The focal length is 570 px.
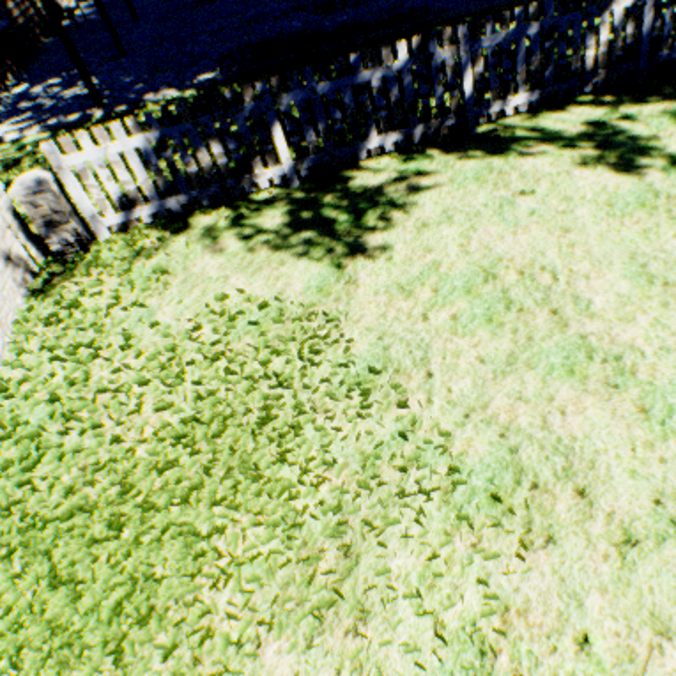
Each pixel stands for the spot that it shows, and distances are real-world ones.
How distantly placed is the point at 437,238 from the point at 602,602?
3973 millimetres

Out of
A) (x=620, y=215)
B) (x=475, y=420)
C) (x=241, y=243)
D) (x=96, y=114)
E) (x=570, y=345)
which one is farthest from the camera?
(x=96, y=114)

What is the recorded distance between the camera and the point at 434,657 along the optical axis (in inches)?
114

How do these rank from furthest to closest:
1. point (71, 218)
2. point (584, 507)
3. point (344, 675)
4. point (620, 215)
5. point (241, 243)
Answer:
point (71, 218) > point (241, 243) > point (620, 215) > point (584, 507) > point (344, 675)

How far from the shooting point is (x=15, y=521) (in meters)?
4.32

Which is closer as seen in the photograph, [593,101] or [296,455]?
[296,455]

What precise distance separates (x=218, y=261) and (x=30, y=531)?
11.2 ft

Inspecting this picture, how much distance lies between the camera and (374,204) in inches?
268

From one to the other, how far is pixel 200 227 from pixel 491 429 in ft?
16.2

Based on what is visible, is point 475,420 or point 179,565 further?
point 475,420

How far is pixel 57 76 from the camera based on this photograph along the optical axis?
16.1 m

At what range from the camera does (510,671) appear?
2.67m

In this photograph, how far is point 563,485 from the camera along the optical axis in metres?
3.42

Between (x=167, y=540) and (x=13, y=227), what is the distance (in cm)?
506

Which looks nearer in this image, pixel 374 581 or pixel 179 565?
pixel 374 581

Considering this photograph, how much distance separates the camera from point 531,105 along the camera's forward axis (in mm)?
7624

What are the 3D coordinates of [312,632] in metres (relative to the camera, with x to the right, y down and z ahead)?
(-0.13, 1.68, 3.19)

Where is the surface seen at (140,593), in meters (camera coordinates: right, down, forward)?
(-1.22, 1.62, 3.69)

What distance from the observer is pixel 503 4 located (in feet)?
39.7

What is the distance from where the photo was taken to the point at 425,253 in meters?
5.77

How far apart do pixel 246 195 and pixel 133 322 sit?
2.59 m

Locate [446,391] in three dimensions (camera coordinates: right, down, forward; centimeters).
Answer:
(86, 42, 429)

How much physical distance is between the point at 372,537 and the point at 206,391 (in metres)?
2.12
